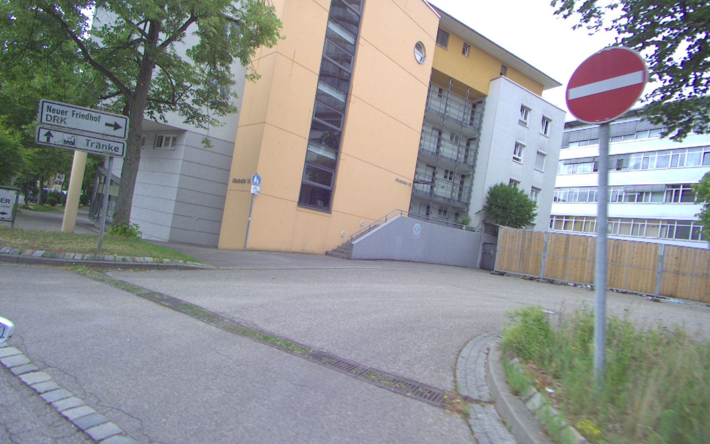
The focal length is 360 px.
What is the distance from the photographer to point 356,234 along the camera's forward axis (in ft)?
60.9

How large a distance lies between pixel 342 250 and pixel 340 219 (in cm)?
145

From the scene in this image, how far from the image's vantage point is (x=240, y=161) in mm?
15315

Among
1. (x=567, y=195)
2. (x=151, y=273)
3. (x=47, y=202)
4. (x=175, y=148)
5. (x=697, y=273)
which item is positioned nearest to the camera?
(x=151, y=273)

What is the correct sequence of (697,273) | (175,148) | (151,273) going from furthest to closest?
(175,148) → (697,273) → (151,273)

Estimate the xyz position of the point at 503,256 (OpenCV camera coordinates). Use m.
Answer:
(6.88, 1.10, 17.10)

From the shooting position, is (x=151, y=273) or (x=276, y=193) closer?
(x=151, y=273)

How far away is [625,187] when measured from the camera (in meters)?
40.4

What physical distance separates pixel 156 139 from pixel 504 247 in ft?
56.9

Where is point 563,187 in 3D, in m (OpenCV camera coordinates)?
(26.33, -5.49, 46.55)

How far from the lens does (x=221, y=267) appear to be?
9246 mm

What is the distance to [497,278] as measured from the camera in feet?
51.9

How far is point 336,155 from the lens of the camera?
17450 millimetres

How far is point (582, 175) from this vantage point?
44761 millimetres

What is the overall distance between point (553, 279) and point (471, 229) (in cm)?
901

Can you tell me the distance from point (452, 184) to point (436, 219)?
4144mm

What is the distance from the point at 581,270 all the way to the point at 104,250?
16.9 m

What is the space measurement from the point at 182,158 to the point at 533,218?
21.3m

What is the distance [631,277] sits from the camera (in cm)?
1465

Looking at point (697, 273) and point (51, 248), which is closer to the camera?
point (51, 248)

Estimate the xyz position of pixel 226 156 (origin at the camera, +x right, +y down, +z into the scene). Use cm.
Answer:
(-614, -341, 1719)

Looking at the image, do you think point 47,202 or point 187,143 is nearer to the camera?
point 187,143

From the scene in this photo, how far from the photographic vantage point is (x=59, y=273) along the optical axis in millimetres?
6619
